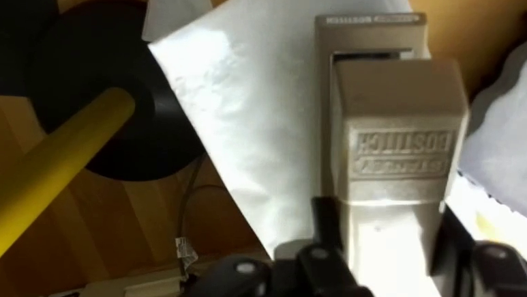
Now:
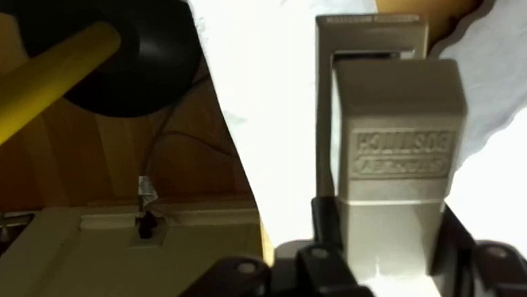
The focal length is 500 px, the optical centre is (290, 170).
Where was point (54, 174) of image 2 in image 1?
[90, 249]
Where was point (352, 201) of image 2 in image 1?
moved
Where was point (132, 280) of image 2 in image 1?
out of view
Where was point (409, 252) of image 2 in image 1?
moved
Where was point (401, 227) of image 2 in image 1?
moved
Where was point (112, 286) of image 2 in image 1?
out of view
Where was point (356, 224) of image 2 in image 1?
moved
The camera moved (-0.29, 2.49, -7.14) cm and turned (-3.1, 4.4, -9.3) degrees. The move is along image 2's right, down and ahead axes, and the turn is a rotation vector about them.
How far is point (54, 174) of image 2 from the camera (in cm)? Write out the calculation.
Same point in image 1: (90, 249)
Lens distortion: small
With the camera's turn undone = (90, 249) rotated by (3.1, -4.4, 9.3) degrees = (37, 186)
Disparity in x = 37 − 54 = -17 px
Pixels from centre = 37 − 290 = -253 px
Depth = (focal length × move right − pixels from centre × move ahead) / disparity = (500 × (-0.29) − (-253) × (-7.14)) / (-17) = (-145 − 1806.42) / (-17) = -1951.42 / (-17) = 114.8 cm
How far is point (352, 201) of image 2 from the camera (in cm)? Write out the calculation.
Same point in image 1: it moved, so can't triangulate
Depth by eye ≈ 13.8 cm
